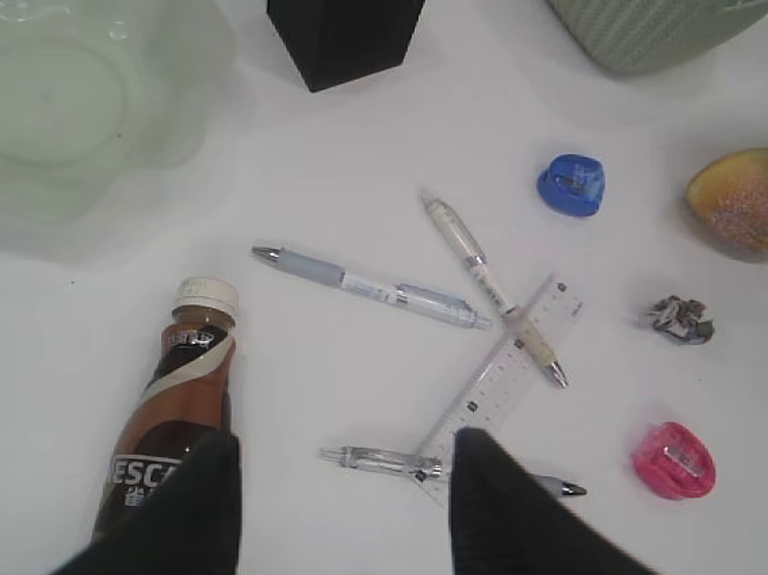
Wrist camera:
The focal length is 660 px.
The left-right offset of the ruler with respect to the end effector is 0.095 m right.
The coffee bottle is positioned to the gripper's left.
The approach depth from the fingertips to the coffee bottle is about 0.173 m.
